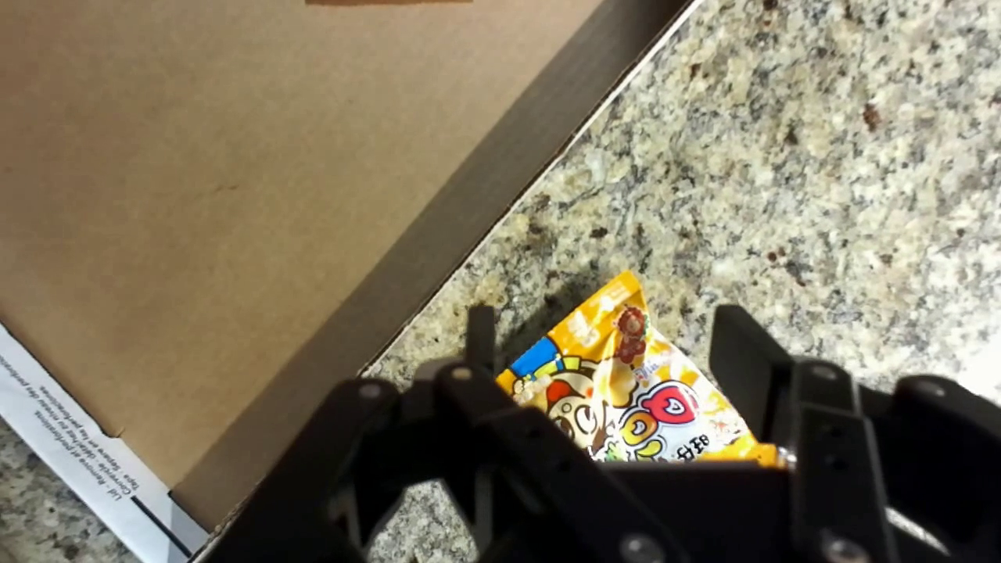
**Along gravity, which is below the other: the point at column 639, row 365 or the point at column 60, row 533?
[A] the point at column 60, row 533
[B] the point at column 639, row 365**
[B] the point at column 639, row 365

